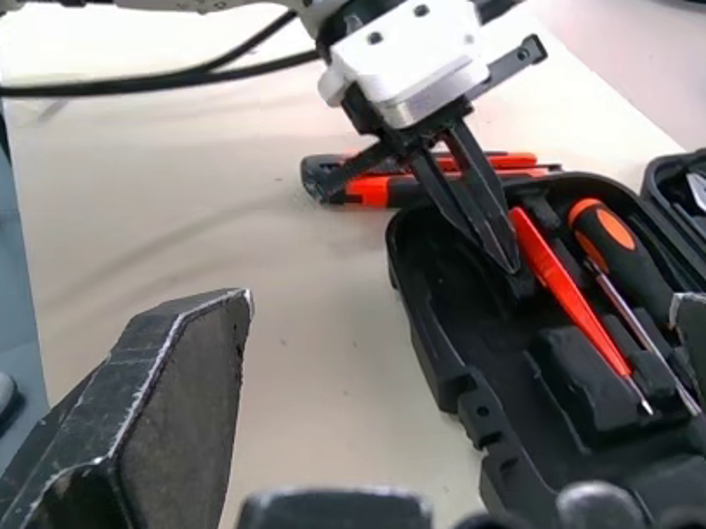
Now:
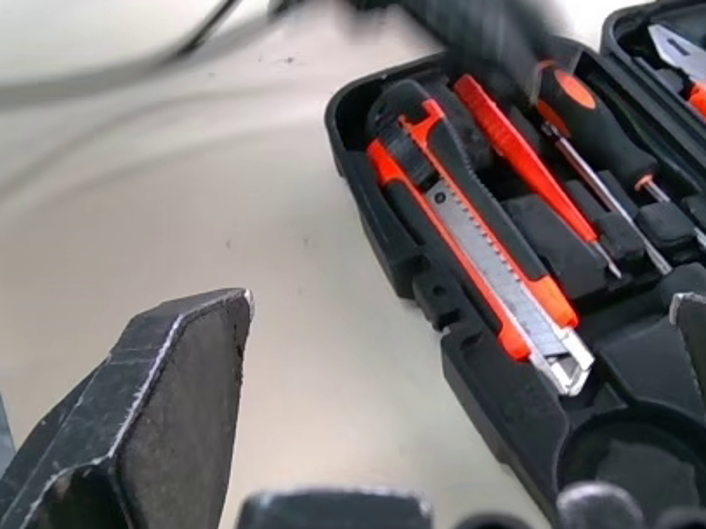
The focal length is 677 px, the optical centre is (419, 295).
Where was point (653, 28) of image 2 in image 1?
[691, 176]
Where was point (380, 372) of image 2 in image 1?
[420, 483]
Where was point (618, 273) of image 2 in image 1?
[649, 409]
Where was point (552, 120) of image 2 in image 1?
[593, 256]
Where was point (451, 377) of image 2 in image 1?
[487, 493]
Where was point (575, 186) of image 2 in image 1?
[612, 321]
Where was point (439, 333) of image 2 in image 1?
[480, 452]
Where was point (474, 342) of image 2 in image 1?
[512, 465]
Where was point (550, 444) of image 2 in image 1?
out of view
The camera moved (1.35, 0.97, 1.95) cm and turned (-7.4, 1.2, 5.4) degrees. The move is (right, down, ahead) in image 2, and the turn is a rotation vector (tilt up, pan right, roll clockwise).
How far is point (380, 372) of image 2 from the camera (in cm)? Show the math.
Same point in image 1: (420, 483)
Lens distortion: small
With the camera's turn undone = (420, 483) rotated by (7.4, -1.2, -5.4) degrees = (419, 391)
Shift in x = 419 - 380 = 39 px
Pixels from centre = 419 - 419 = 0 px
Depth = (focal length · move right - pixels from centre · move ahead) / shift = (677 · 1.35 - 0 · 1.95) / 39 = (913.95 - 0) / 39 = 913.95 / 39 = 23.4 cm
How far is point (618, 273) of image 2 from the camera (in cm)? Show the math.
Same point in image 1: (649, 409)
Lens distortion: small
With the camera's turn undone = (649, 409) rotated by (7.4, -1.2, -5.4) degrees = (636, 299)
Shift in y = 299 - 273 = 26 px
Pixels from centre = 299 - 295 = 4 px
Depth = (focal length · move down - pixels from centre · move ahead) / shift = (677 · 0.97 - 4 · 1.95) / 26 = (656.69 - 7.8) / 26 = 648.89 / 26 = 25.0 cm
